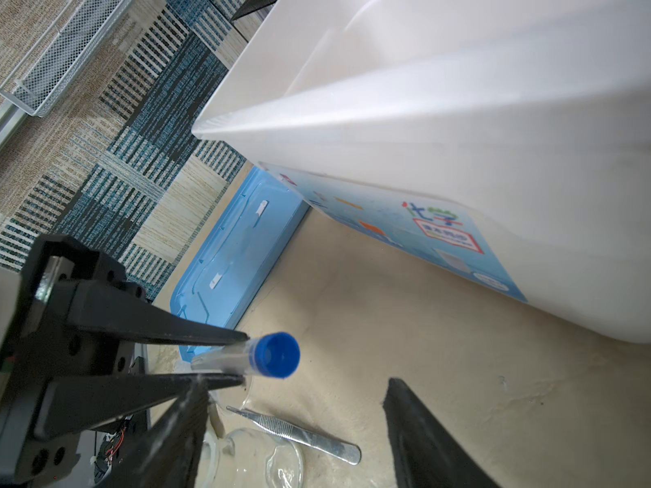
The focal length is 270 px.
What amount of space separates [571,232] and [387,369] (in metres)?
0.162

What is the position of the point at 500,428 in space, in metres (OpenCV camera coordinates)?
(0.092, 0.092, 0.159)

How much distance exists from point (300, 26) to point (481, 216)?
28.5cm

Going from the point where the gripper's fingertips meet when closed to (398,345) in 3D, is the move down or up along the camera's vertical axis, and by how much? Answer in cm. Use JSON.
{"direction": "down", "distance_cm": 2.1}

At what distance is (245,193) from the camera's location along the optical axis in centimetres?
54.4

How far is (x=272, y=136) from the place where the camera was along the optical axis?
0.336 feet

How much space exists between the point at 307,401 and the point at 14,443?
0.186 meters

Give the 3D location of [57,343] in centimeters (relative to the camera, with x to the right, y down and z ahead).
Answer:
(-11.5, 4.0, 10.6)

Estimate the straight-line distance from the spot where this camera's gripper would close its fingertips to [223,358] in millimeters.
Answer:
59

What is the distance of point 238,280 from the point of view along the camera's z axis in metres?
0.397

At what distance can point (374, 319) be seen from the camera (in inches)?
9.27

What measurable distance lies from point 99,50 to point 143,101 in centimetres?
10.8

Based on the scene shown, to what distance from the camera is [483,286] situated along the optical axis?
198mm

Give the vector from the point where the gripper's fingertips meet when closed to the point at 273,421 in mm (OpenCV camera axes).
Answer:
(-37, 102, 154)

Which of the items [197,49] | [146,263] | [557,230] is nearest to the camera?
[557,230]

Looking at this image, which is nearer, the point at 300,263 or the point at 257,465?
the point at 257,465

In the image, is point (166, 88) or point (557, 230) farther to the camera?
point (166, 88)

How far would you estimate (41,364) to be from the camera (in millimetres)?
101

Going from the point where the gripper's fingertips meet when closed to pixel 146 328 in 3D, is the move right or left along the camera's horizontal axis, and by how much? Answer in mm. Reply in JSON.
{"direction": "left", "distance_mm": 72}

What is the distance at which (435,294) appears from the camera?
0.704 ft

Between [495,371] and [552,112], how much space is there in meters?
0.175

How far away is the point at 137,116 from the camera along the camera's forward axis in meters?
0.574

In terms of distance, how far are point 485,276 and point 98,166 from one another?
733 mm

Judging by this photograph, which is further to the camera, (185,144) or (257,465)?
(185,144)

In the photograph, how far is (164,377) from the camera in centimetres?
12.0

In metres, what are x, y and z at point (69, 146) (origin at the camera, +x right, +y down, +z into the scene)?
(-0.538, -0.193, 0.520)

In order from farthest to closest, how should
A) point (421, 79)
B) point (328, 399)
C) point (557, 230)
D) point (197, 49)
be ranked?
point (197, 49), point (328, 399), point (557, 230), point (421, 79)
